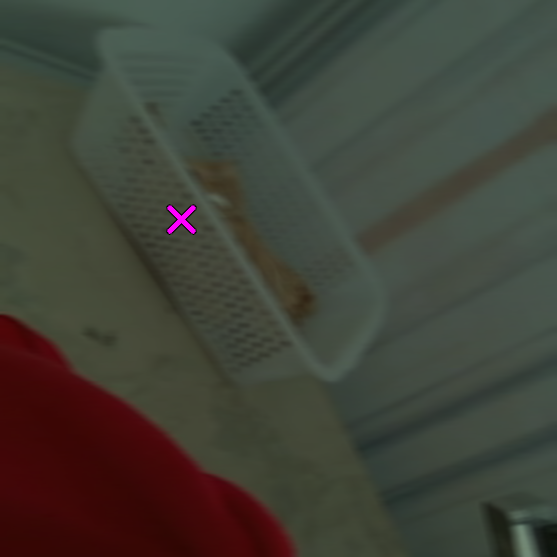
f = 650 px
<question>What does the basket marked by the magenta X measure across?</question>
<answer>34.8 cm</answer>
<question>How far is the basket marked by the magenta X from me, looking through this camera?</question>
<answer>54.5 cm</answer>
